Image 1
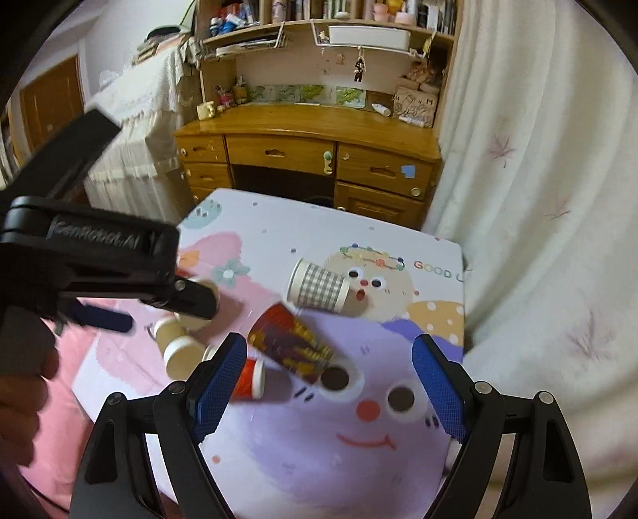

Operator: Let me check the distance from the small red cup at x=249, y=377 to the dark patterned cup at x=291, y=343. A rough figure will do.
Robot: 8 centimetres
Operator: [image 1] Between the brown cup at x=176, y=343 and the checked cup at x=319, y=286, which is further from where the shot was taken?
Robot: The checked cup
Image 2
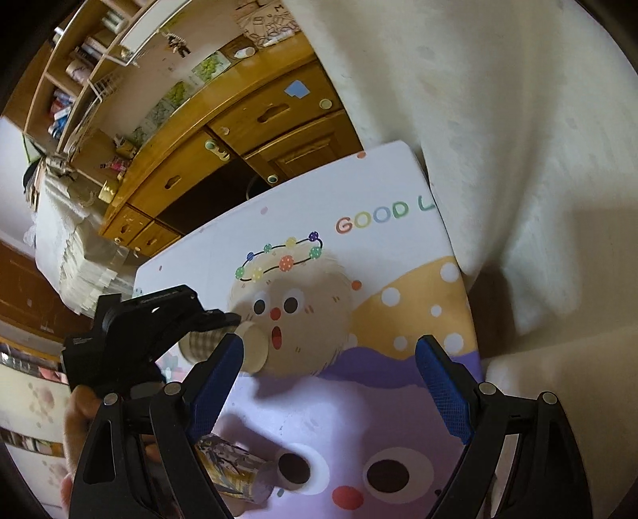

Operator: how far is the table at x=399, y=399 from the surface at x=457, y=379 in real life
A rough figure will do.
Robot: 16 centimetres
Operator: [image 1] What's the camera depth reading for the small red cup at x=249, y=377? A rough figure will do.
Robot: 32 centimetres
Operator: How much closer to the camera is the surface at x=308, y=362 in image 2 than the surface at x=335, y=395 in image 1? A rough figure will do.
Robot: 10 centimetres
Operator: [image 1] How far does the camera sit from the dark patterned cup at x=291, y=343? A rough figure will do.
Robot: 35 centimetres
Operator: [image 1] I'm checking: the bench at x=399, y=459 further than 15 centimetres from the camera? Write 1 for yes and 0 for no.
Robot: 1
